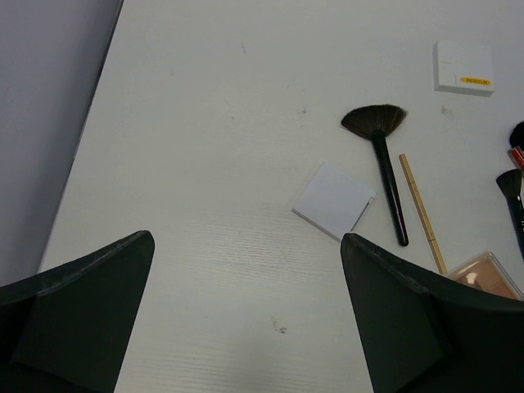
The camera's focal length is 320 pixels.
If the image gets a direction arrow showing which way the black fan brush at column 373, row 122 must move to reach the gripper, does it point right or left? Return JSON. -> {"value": "left"}
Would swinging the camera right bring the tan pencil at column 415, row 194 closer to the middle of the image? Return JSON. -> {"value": "yes"}
